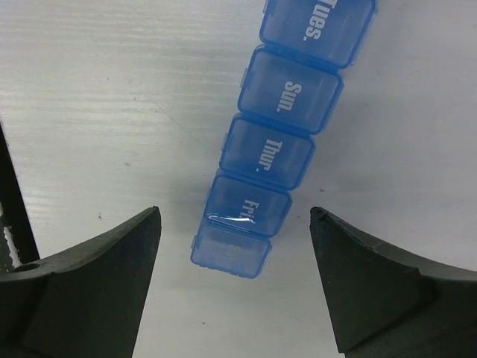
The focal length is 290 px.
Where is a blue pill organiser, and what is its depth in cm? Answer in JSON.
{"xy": [262, 153], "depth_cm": 12.9}
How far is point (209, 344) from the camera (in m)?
0.22
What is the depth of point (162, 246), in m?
0.18
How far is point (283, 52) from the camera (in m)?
0.11
